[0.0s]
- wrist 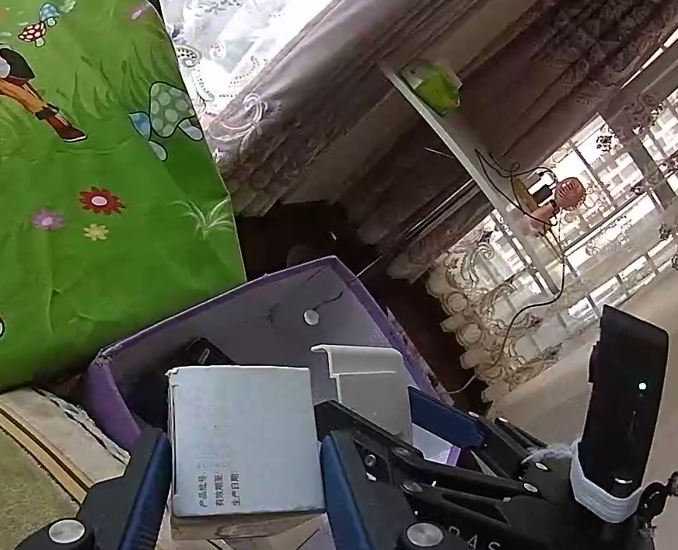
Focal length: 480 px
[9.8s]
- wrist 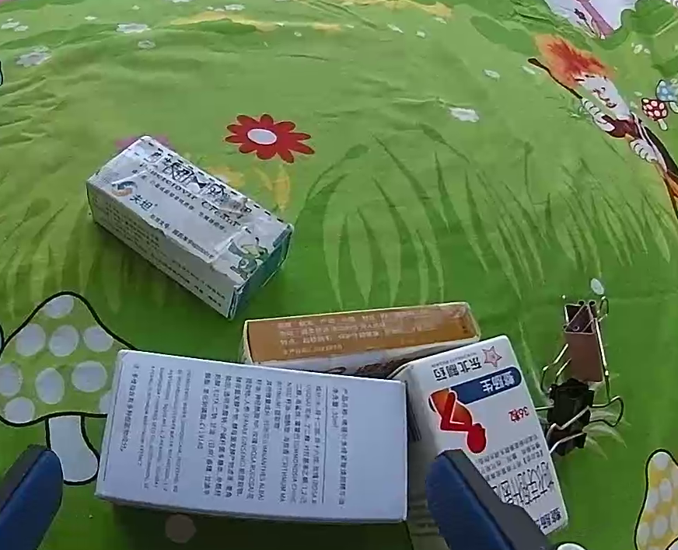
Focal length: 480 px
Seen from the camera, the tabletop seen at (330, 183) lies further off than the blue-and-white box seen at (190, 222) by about 2.3 inches.
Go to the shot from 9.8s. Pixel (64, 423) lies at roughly 5.2 inches from the camera.
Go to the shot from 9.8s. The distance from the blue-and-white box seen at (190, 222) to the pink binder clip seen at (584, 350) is 6.5 inches.
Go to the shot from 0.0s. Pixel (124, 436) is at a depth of 9.0 inches.
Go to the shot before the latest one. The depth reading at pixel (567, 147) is 65.3 inches.
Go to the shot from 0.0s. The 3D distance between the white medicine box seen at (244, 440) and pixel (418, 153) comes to 67.1 inches.
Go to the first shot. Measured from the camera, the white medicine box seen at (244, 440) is 4.4 inches away.
